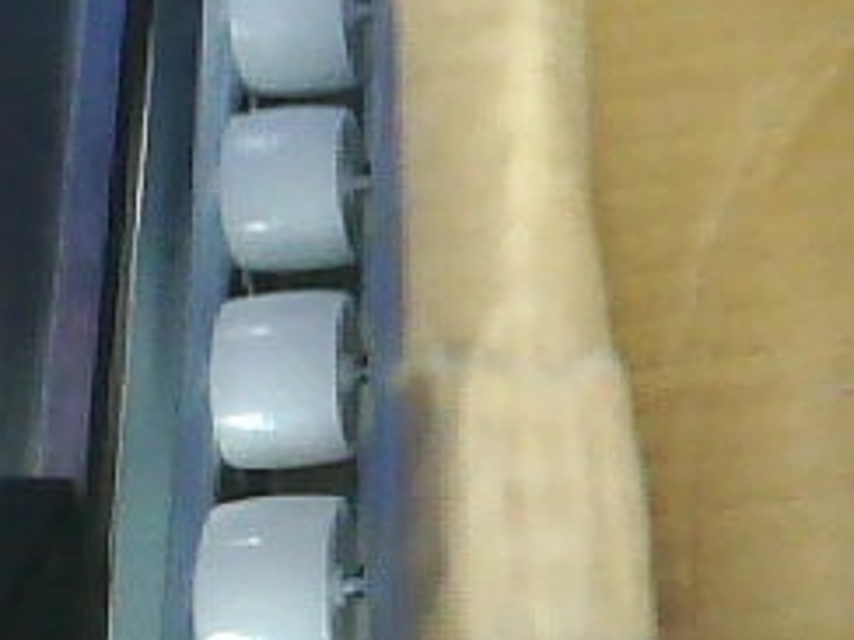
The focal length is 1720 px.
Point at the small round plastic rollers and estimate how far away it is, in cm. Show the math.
Position in the image: (285, 201)
Opposite edges: (290, 106), (290, 271)
Span in the image = 271 - 106 = 165 px
Physical span ~ 3.0 cm
Distance = focal length * physical span / span in the image = 1720 * 3.0 / 165 = 31.3 cm
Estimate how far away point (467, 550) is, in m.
0.088
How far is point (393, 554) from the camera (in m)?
0.091
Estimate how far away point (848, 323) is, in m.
0.290
